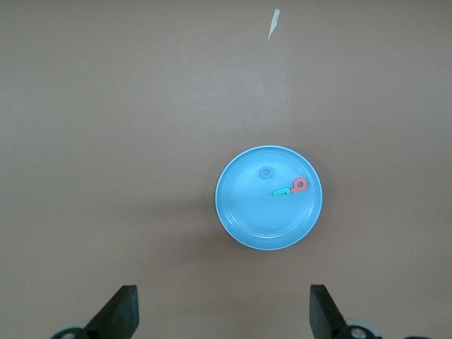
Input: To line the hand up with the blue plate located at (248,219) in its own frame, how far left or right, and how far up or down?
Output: right 1in, down 2in
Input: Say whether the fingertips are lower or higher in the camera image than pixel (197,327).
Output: higher
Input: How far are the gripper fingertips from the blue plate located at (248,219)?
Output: 16in
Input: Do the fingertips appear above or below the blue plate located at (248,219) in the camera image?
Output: below
